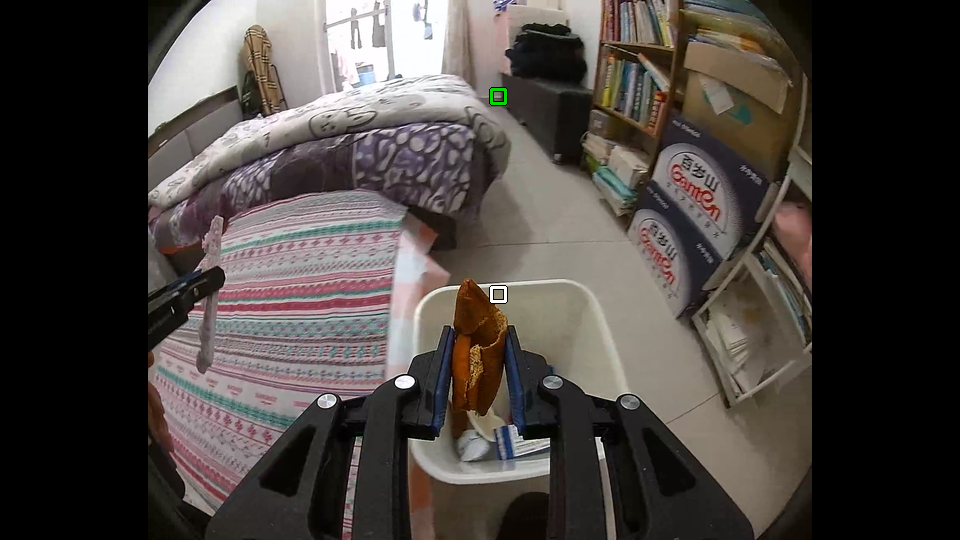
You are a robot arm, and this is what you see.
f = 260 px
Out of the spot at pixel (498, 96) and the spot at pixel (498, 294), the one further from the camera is the spot at pixel (498, 96).
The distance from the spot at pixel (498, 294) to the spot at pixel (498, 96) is 2427 millimeters.
